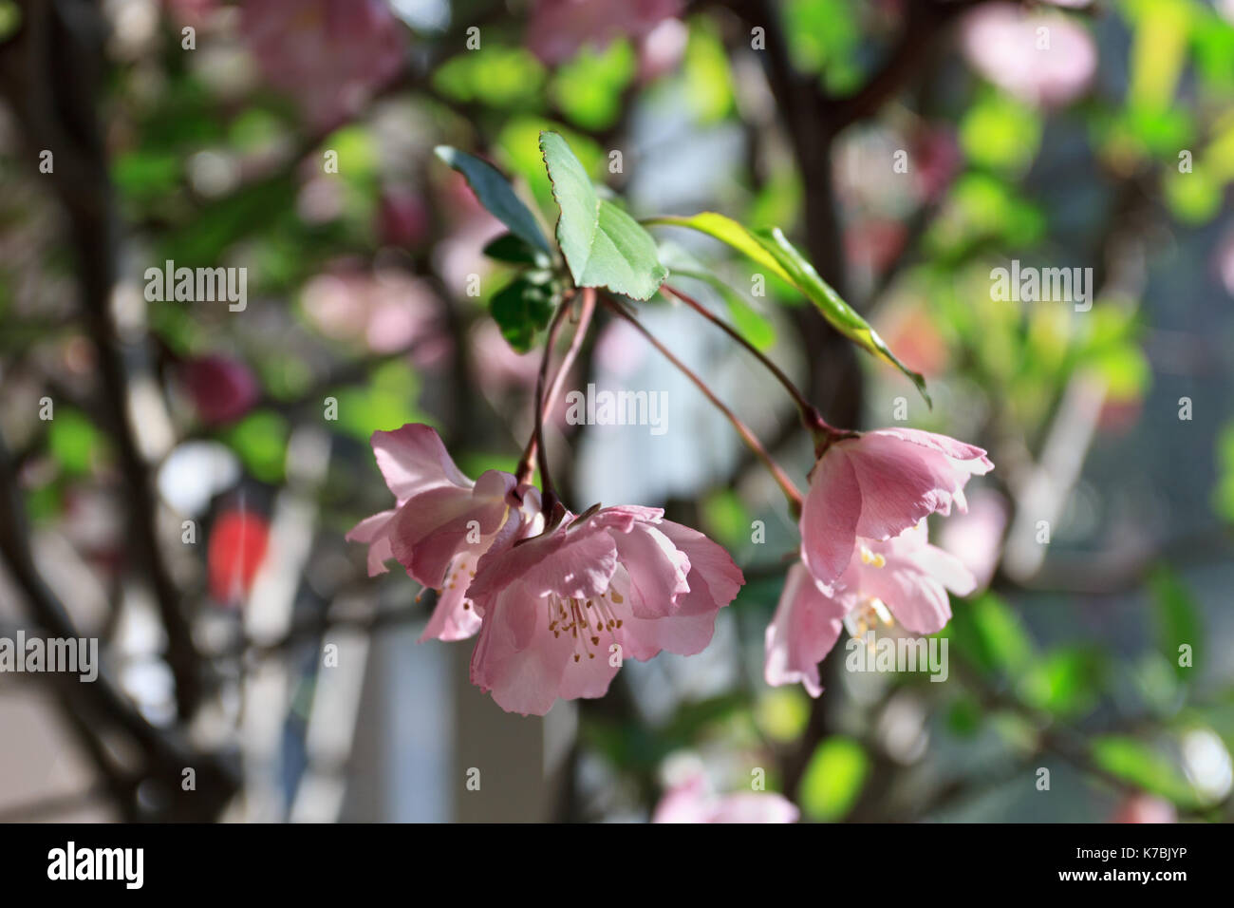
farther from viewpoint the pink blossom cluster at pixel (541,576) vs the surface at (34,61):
the surface at (34,61)
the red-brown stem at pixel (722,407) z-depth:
10.1 inches
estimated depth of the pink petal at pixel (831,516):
9.8 inches
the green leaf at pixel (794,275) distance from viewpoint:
9.2 inches
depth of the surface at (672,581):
9.2 inches
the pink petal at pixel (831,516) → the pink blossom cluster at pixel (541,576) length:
2.0 inches
